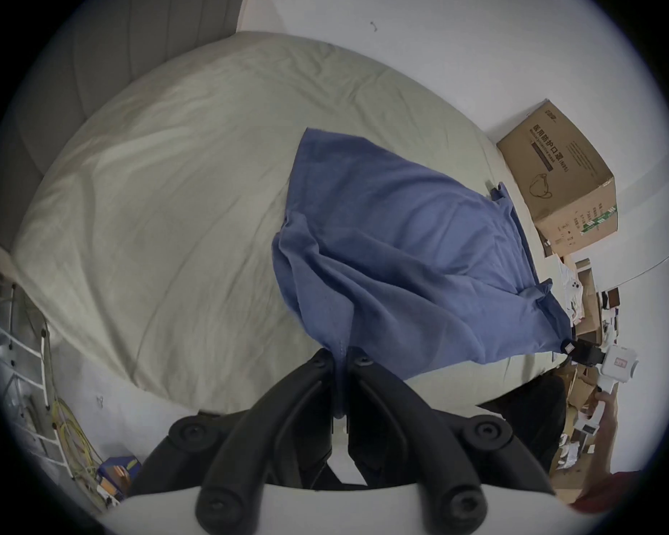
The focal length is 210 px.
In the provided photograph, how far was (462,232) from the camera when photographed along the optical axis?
29.8 centimetres

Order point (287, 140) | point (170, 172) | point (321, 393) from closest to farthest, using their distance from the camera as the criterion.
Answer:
point (321, 393), point (170, 172), point (287, 140)

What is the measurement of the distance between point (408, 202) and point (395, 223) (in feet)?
0.150

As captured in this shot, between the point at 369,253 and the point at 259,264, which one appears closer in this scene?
the point at 259,264

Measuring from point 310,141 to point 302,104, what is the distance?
0.114m

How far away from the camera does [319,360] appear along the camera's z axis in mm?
91

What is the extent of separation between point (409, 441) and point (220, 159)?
0.282 meters

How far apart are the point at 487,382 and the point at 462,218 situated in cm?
29.2

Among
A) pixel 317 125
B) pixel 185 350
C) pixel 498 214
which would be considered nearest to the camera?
pixel 185 350

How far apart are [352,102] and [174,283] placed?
43.5cm

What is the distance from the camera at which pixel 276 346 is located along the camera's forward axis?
16.2cm

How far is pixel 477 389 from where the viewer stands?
0.778 feet

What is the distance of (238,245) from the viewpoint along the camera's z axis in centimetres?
17.7

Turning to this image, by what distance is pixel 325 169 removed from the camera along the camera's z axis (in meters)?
0.242

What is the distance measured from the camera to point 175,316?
138 millimetres

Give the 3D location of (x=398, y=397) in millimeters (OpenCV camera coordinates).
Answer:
(23, 47, 62)

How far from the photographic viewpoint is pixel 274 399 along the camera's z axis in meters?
0.062

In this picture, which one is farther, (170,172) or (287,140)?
(287,140)

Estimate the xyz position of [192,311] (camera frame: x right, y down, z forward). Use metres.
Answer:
(-0.121, 0.037, 0.145)

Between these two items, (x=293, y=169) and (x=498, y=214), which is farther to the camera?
(x=498, y=214)

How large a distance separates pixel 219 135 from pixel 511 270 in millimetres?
591

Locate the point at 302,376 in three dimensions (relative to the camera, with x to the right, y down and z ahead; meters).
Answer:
(-0.014, 0.045, 0.077)

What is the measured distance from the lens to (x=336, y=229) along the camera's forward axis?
0.683 feet
